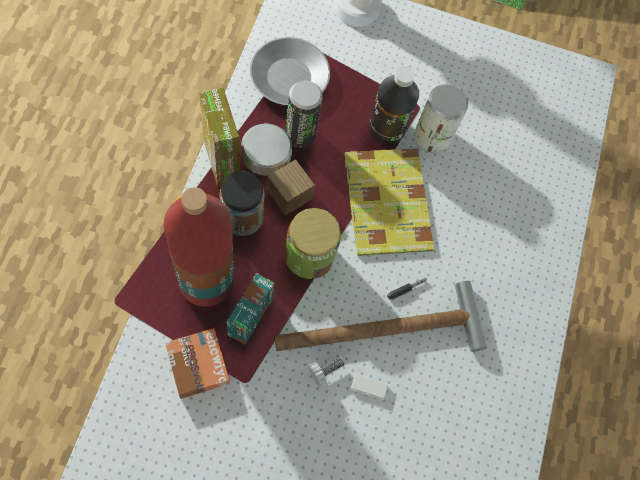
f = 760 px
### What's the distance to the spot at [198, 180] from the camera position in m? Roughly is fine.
~1.3 m

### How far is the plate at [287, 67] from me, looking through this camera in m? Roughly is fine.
~1.4 m

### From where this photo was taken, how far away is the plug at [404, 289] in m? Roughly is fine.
~1.2 m

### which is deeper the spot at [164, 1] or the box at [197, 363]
the spot at [164, 1]

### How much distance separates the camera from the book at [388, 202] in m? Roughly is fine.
~1.3 m

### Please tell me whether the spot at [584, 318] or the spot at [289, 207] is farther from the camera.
the spot at [584, 318]

